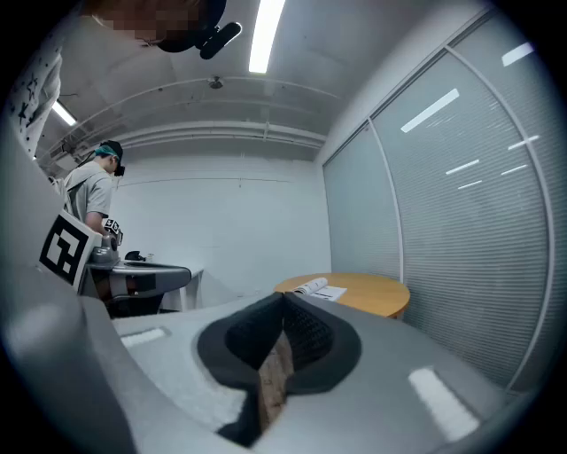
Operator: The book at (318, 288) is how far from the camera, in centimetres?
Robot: 87.0 cm
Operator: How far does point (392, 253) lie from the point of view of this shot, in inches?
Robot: 39.3 in
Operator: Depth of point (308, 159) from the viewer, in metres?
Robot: 2.492 m
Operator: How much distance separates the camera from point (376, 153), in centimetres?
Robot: 111.9 cm
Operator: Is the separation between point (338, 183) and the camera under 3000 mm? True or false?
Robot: True
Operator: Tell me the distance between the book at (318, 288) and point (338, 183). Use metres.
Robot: 1.506 m
